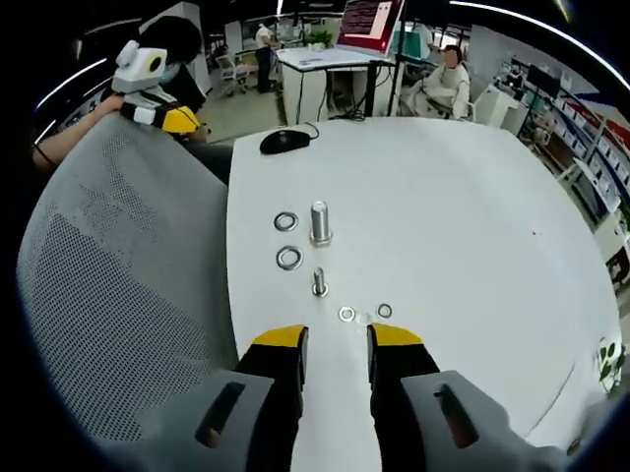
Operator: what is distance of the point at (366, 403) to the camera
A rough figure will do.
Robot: Approx. 7 in.
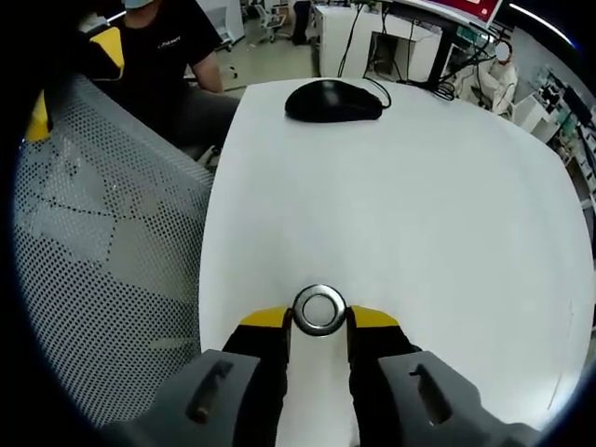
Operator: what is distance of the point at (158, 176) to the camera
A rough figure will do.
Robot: Approx. 5 in.
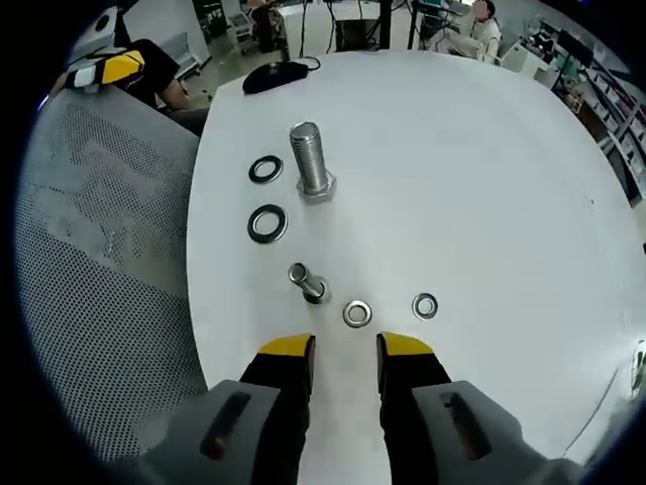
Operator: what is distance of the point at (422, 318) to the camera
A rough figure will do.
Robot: Approx. 5 in.
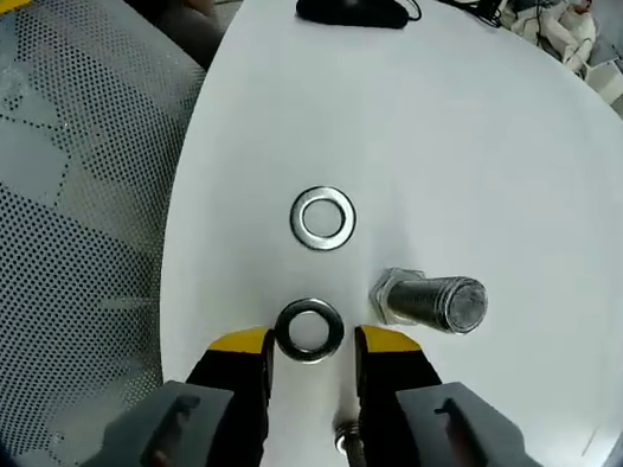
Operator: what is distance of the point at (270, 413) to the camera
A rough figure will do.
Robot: Approx. 5 in.
